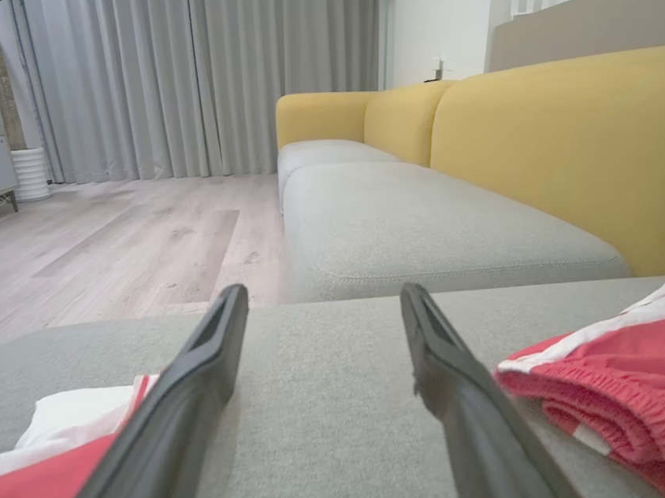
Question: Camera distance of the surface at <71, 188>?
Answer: 311.1 centimetres

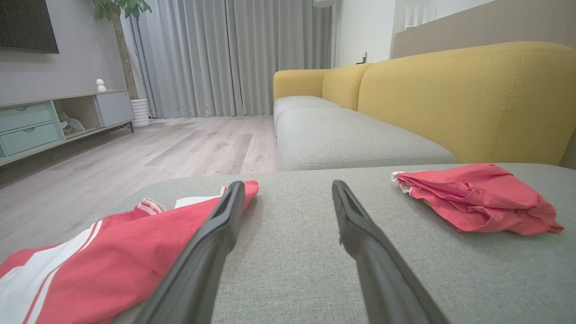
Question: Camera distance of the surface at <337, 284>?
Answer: 21.5 centimetres

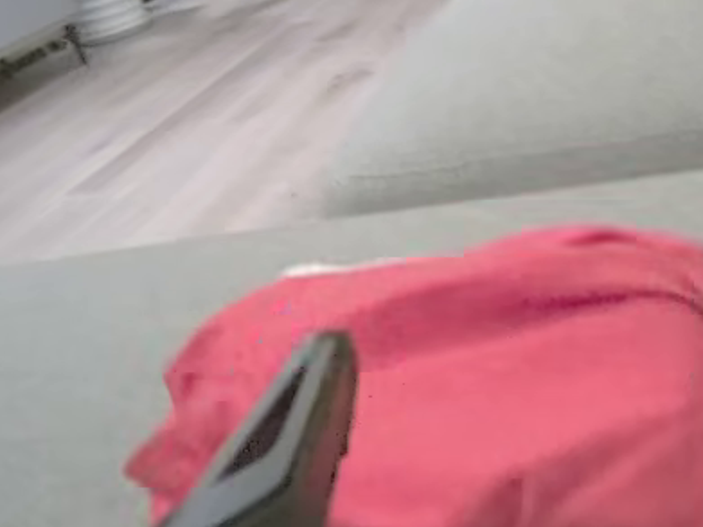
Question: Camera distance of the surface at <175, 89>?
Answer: 253.2 centimetres

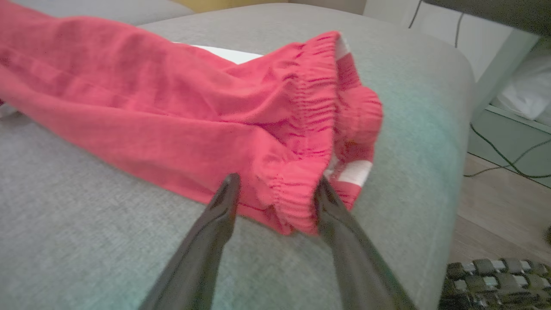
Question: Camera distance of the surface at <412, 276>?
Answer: 10.1 centimetres

